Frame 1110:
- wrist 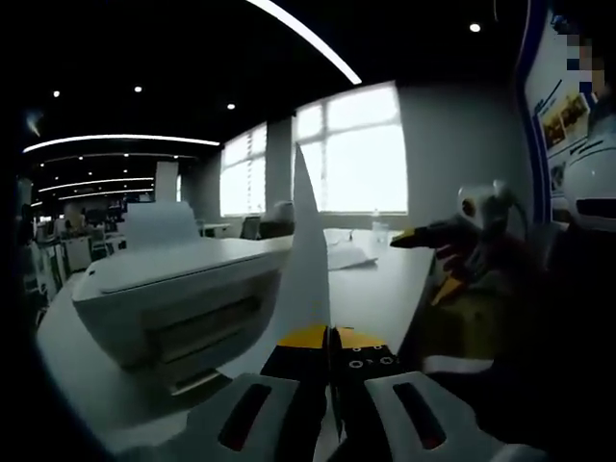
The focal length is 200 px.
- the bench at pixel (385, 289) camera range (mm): 526
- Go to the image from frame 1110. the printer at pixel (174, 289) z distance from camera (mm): 193
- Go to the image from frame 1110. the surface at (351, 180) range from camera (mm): 2555
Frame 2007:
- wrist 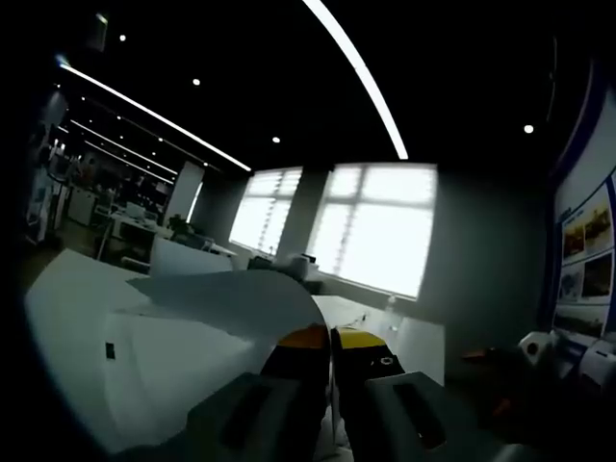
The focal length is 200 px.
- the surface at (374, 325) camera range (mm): 1211
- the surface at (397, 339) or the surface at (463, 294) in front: surface at (397, 339)
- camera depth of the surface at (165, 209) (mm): 3956
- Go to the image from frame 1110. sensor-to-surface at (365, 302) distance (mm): 460
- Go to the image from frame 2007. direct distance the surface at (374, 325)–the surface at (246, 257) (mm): 3255
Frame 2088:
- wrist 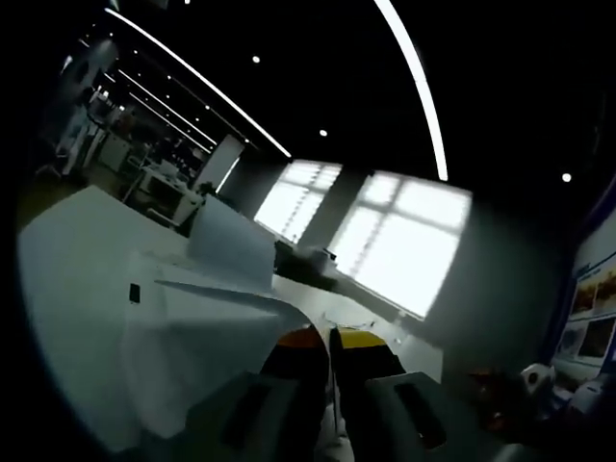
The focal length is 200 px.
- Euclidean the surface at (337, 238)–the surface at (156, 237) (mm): 2710
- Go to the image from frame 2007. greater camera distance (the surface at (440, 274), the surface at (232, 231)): surface at (232, 231)
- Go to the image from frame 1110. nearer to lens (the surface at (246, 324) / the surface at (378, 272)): surface at (246, 324)
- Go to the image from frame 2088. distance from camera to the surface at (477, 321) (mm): 1617
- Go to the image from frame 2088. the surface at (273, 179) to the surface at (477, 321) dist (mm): 5053
